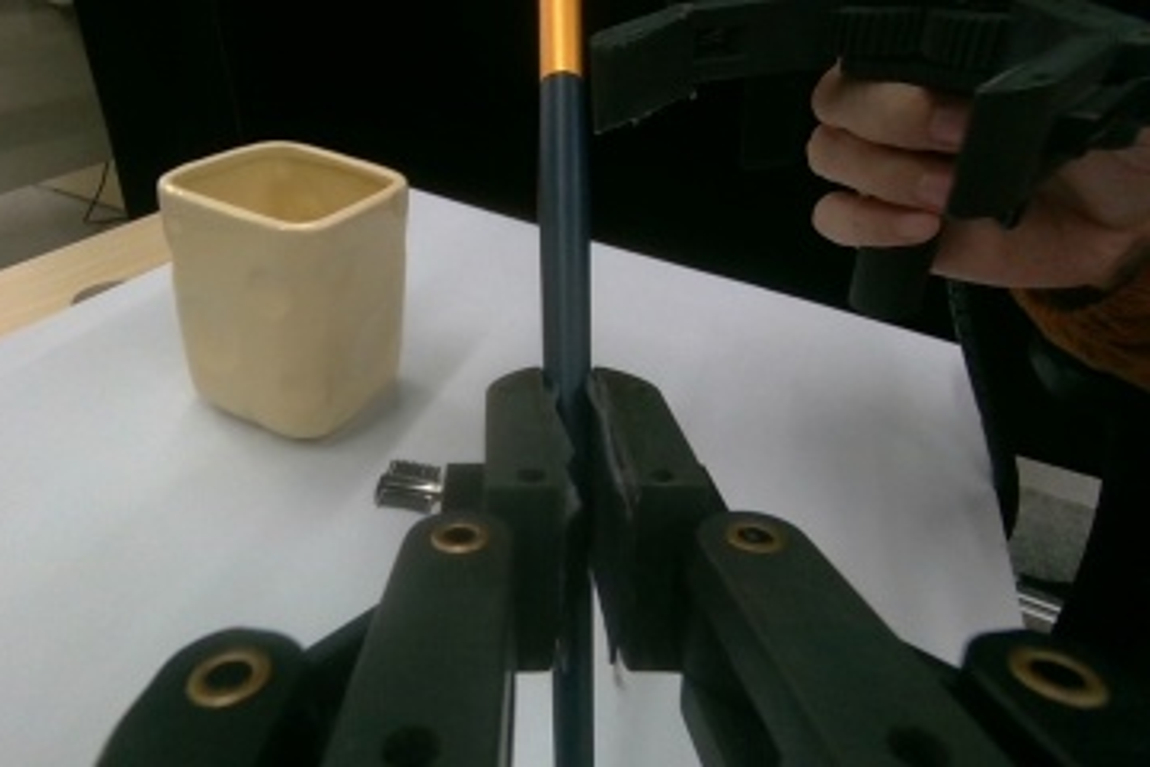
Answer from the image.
If the camera wanted to lean toward the cream square cup seen at (282,295), which way would it lean, right or left?
Left.

If the arm is centered on the cream square cup seen at (282,295) and needs to be centered on the handle seen at (889,276), does it move right or left in the camera view?
Right.

Imagine arms parked at each side of the frame. Which arm, left or right, would need to stretch less to reach the handle seen at (889,276)?
Right.

